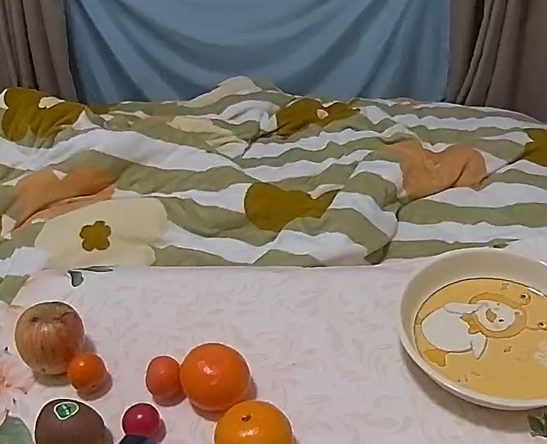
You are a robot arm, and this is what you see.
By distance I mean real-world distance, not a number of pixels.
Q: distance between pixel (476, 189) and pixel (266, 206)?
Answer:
Somewhere around 43.9 cm.
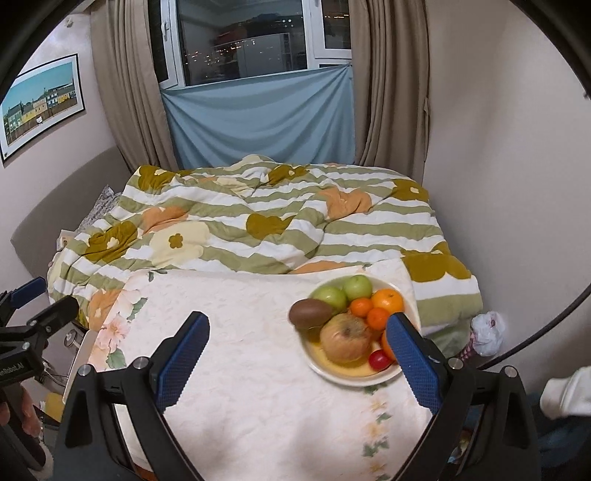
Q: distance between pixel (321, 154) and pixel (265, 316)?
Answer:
Somewhere around 135.4 cm.
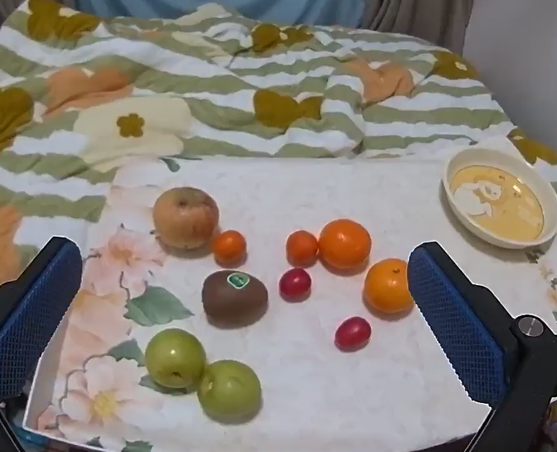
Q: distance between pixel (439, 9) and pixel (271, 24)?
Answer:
Somewhere around 76.3 cm.
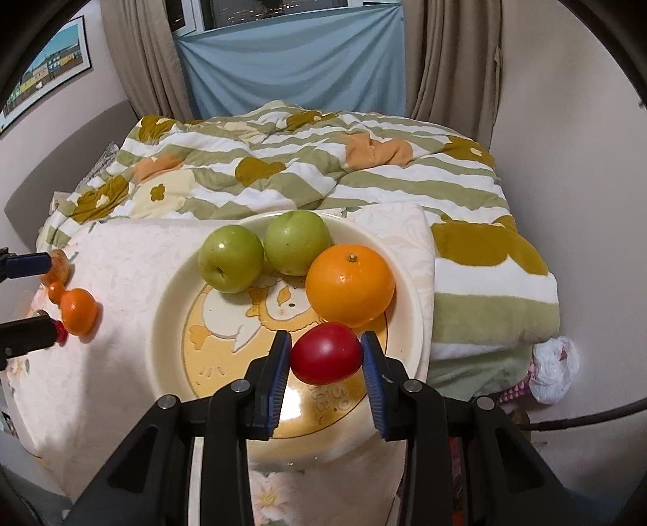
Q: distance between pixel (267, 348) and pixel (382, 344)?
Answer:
Somewhere around 8.2 cm.
